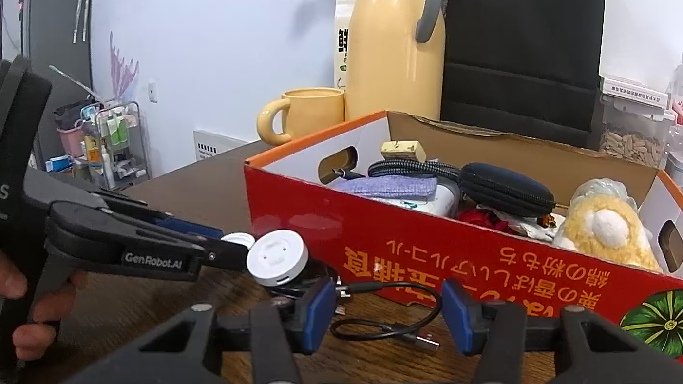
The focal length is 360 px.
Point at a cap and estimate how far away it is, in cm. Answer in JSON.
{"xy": [277, 258], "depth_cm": 22.0}
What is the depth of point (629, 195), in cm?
33.0
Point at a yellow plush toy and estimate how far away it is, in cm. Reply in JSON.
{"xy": [602, 227], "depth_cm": 18.1}
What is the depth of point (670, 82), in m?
0.452
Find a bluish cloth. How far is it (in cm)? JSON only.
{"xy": [388, 187], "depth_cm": 27.1}
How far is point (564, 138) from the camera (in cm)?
49.2
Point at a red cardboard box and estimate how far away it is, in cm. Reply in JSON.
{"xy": [675, 311], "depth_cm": 14.0}
